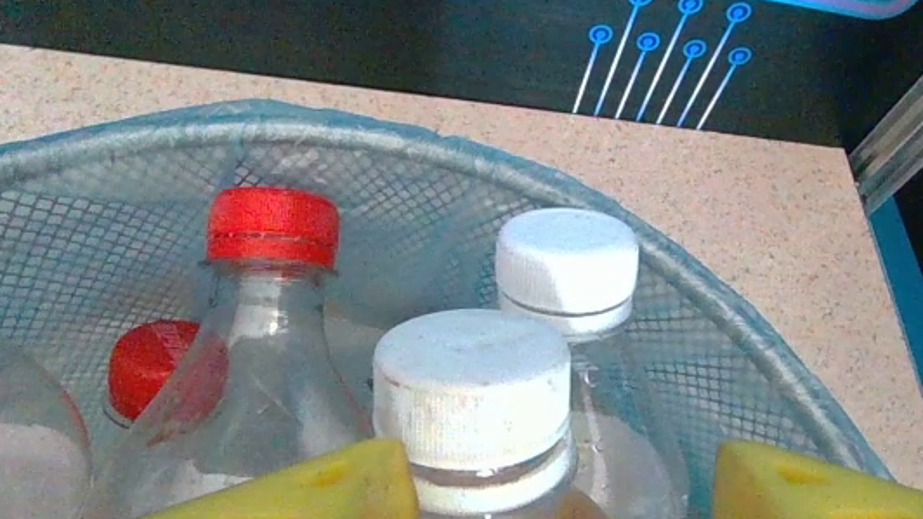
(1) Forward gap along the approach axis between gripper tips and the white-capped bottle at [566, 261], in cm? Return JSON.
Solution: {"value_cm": 5.5}
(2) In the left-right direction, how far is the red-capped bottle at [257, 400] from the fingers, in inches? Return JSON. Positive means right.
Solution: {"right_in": -2.6}
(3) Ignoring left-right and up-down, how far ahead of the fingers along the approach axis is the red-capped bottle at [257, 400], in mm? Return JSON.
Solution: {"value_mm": 47}
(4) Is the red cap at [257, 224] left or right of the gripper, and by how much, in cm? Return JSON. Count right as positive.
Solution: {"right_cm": -6.8}
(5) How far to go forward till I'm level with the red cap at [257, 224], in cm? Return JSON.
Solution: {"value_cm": 6.9}
